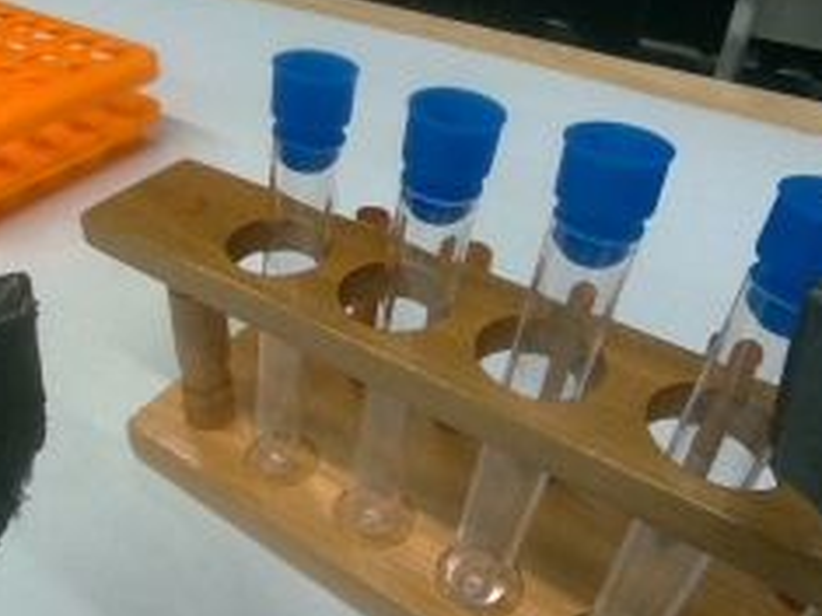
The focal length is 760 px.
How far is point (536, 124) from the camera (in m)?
0.399
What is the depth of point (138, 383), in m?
0.249
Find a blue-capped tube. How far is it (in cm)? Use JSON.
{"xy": [613, 159], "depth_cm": 11.0}
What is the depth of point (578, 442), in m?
0.118
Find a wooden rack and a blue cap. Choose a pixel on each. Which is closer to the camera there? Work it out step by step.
Wooden rack: at (176, 225), depth ≈ 16.9 cm
Blue cap: at (316, 75), depth ≈ 13.8 cm
Depths: 13.8 < 16.9
Answer: blue cap
